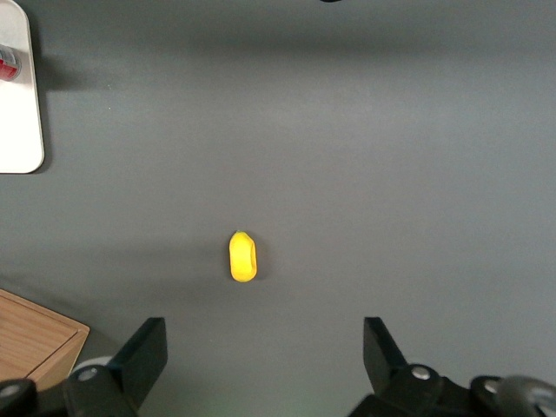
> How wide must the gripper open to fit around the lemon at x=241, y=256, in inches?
Looks like 1.9 inches.
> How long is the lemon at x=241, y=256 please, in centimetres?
About 8.6 centimetres, I think.
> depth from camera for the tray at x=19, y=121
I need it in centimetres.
I'd say 54.1 centimetres.
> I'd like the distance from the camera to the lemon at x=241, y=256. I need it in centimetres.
55.0 centimetres.
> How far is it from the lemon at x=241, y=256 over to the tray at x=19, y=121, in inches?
16.8 inches or so.
